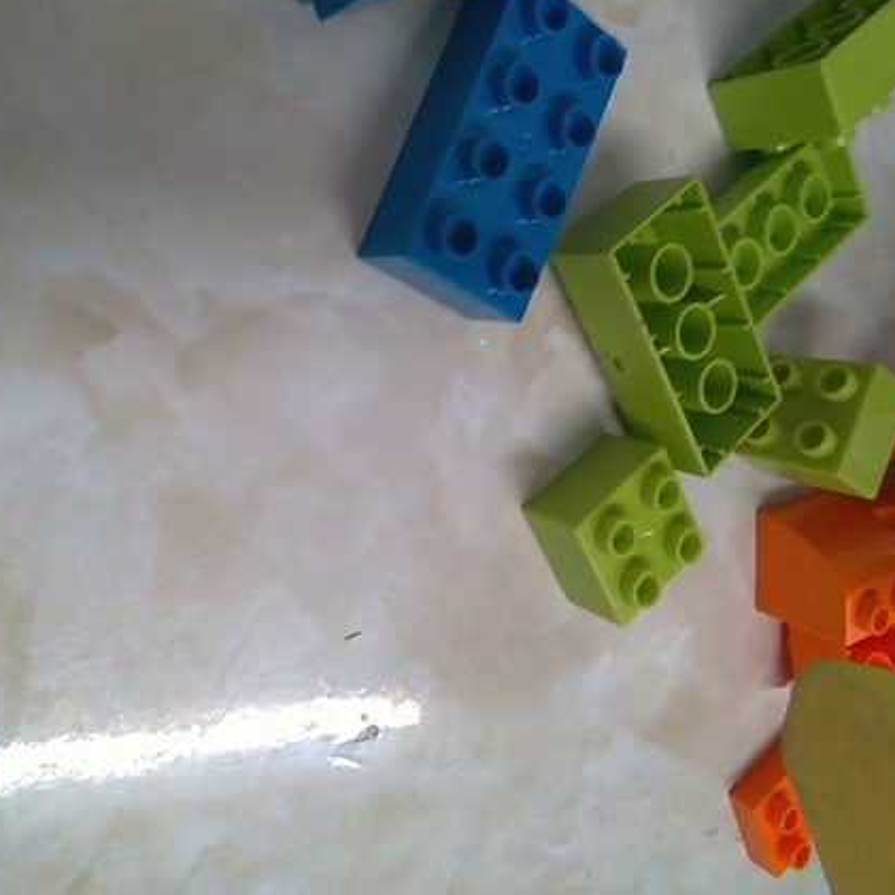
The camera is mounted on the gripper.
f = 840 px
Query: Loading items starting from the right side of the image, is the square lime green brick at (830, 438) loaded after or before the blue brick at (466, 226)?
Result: before
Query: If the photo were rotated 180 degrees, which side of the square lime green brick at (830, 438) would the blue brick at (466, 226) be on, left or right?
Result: right
